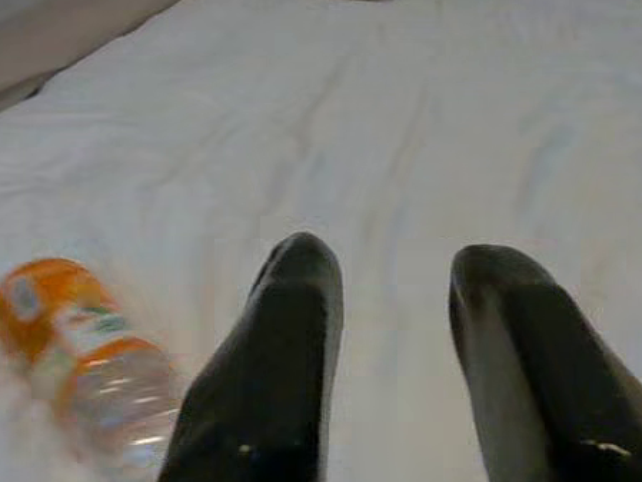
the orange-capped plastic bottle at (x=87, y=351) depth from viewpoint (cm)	26.5
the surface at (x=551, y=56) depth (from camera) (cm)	66.2
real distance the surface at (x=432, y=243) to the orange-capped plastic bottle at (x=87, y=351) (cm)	22.4
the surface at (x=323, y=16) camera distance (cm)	79.4
